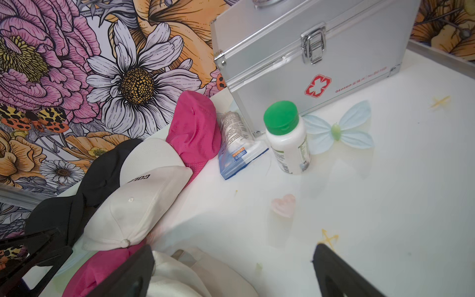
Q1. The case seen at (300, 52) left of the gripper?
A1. no

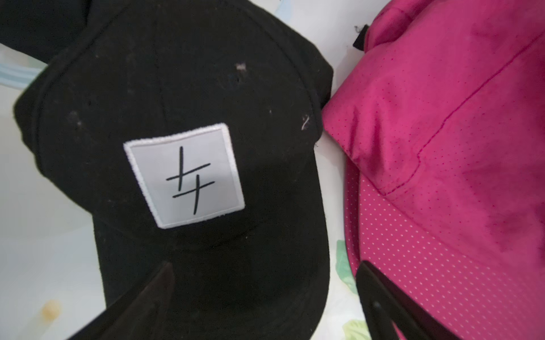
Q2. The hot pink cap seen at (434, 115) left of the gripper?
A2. no

